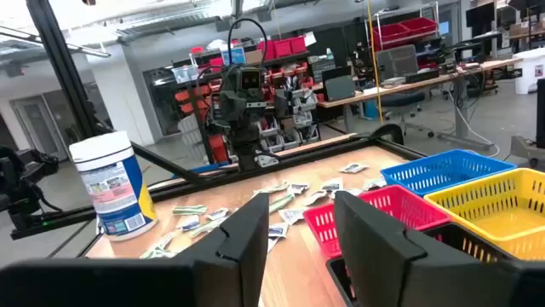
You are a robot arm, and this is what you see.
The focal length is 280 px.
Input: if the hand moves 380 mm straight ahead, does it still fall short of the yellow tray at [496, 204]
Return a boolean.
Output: False
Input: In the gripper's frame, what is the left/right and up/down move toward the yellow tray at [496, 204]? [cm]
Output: 29.7 to the right, 14.0 down
